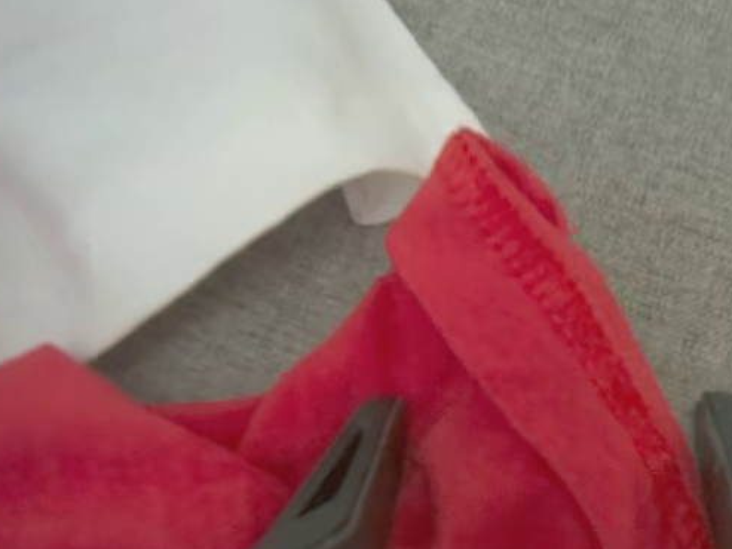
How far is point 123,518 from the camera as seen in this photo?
99mm

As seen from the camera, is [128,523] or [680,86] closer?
[128,523]

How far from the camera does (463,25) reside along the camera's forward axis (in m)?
0.144

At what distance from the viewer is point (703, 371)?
3.95 inches

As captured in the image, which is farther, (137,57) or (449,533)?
(137,57)

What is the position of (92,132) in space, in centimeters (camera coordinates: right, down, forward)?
(-3.9, -2.1, 12.9)

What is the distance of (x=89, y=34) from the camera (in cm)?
14.2

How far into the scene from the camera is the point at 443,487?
0.322 feet

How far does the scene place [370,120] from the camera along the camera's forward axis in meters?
0.116

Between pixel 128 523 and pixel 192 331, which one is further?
pixel 192 331

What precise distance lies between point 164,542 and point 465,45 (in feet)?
0.324

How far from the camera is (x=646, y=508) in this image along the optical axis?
0.085 metres

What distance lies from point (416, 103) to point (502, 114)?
0.059 feet

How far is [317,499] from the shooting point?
0.091 m

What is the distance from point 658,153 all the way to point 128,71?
87 mm

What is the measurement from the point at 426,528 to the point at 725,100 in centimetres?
9.3

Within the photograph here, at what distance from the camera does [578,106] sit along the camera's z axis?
0.130m

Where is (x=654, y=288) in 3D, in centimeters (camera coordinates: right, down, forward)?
(4.5, 0.1, 10.9)

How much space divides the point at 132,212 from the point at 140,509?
42 millimetres

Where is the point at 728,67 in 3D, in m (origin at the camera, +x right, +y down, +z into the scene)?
(0.067, -0.040, 0.130)
